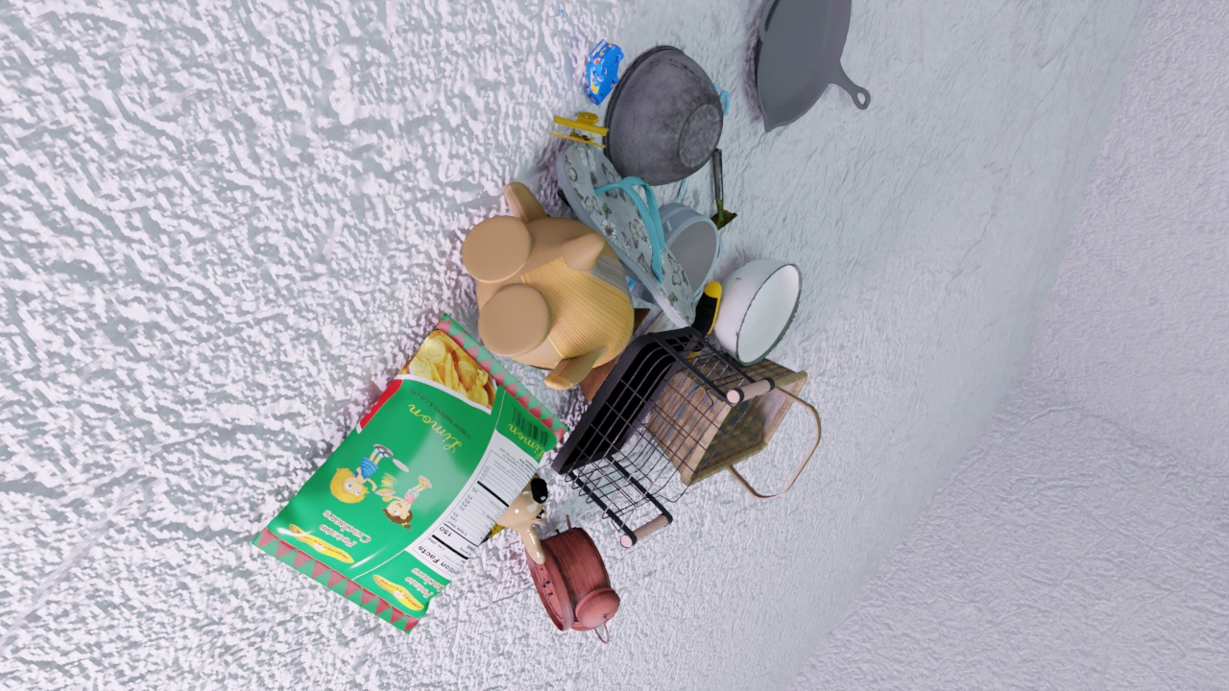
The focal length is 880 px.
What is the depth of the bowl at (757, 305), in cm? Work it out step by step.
Endpoints: (756, 259), (756, 362)
Physical span ≈ 14.2 cm
Span in the image = 362 - 259 = 103 px
Distance from the camera = focal length * physical span / span in the image = 880 * 14.2 / 103 = 121.3 cm
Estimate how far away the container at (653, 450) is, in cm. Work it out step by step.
Endpoints: (763, 377), (626, 548)
Physical span ≈ 26.1 cm
Span in the image = sqrt((763 - 626)^2 + (548 - 377)^2) = 219 px
Distance from the camera = focal length * physical span / span in the image = 880 * 26.1 / 219 = 104.9 cm
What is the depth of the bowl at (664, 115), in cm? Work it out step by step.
Endpoints: (663, 45), (663, 185)
Physical span ≈ 14.2 cm
Span in the image = 185 - 45 = 140 px
Distance from the camera = focal length * physical span / span in the image = 880 * 14.2 / 140 = 89.3 cm
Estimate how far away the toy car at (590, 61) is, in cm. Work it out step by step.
Endpoints: (563, 6), (592, 103)
Physical span ≈ 9.2 cm
Span in the image = sqrt((592 - 563)^2 + (103 - 6)^2) = 101 px
Distance from the camera = focal length * physical span / span in the image = 880 * 9.2 / 101 = 80.2 cm
